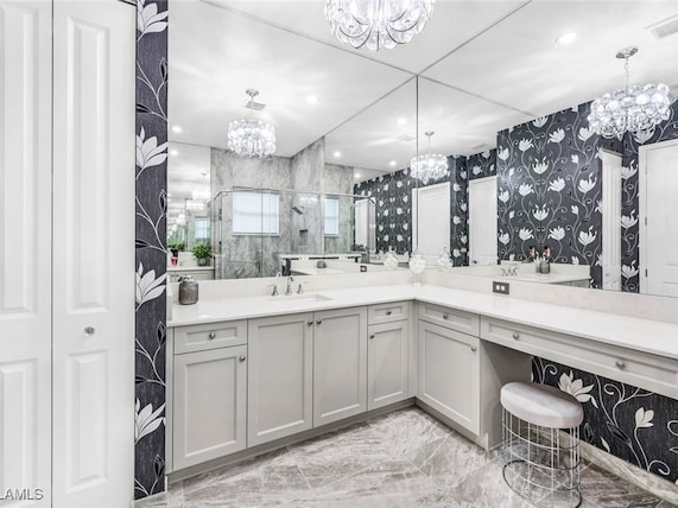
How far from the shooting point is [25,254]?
4.20ft

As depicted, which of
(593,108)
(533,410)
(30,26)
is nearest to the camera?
(30,26)

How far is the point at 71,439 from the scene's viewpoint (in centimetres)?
137

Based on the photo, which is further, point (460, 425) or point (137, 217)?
point (460, 425)

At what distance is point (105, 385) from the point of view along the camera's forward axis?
1414 millimetres

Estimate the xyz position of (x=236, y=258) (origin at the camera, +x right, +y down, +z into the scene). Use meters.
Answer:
(-0.72, 0.03, 2.28)

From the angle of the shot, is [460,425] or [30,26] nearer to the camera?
[30,26]

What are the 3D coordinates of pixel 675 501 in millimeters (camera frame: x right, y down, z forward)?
(1644, 1211, 1570)

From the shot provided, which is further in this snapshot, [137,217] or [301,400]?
[301,400]

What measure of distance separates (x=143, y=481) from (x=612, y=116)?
308 cm

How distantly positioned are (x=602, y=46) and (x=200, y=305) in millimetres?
2854

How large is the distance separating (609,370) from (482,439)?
36.7 inches

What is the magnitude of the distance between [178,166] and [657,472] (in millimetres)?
3199

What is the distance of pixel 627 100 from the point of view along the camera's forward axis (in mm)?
1730

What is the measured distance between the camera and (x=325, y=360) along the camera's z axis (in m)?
2.08

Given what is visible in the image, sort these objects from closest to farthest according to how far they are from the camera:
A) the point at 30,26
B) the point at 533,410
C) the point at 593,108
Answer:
1. the point at 30,26
2. the point at 533,410
3. the point at 593,108

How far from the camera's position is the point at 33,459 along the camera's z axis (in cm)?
131

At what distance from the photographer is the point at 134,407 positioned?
4.85ft

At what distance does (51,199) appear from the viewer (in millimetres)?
1323

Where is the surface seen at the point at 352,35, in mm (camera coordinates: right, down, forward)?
(68, -1132, 1663)

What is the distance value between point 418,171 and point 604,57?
4.77 ft

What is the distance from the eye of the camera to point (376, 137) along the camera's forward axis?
297 cm

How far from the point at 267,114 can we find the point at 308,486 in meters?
2.42
